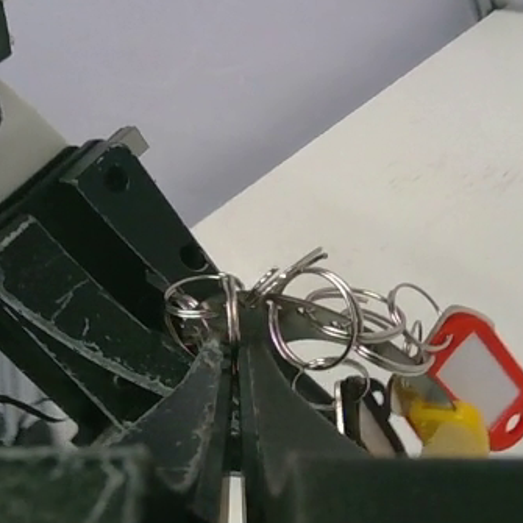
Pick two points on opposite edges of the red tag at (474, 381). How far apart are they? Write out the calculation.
Real size ≈ 1.8 cm
Edge pixels: (454, 398), (508, 353)
Apparent size = √((508 − 454)² + (398 − 353)²) = 70 px
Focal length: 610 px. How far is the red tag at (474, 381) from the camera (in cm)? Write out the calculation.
Distance from the camera = focal length × real size / apparent size = 610 × 1.8 / 70 = 15.7 cm
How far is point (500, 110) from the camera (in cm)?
61.3
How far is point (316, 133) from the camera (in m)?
0.821
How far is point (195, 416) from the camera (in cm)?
9.3
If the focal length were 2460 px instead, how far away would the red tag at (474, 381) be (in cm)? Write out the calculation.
Distance from the camera = focal length × real size / apparent size = 2460 × 1.8 / 70 = 63.3 cm
